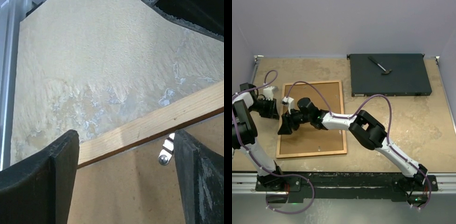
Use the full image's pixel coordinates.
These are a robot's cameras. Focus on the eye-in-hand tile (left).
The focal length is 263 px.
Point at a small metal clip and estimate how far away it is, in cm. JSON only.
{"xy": [165, 153], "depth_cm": 16.2}
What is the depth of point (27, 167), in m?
0.09
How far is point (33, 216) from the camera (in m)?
0.08
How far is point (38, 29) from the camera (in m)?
0.32
